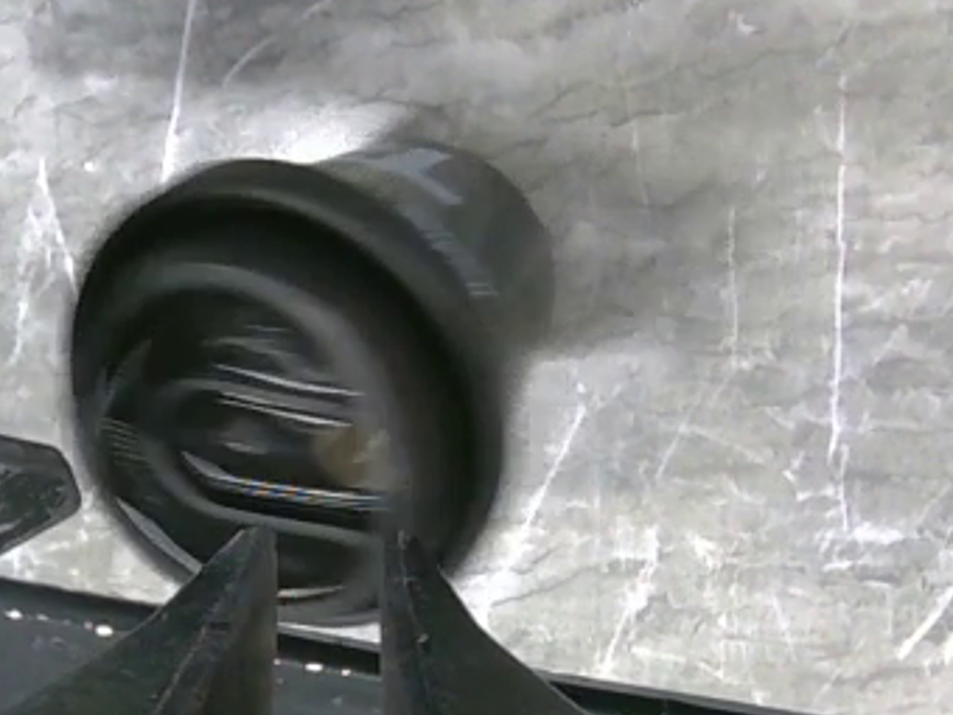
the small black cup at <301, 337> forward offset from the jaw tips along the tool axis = 4 centimetres.
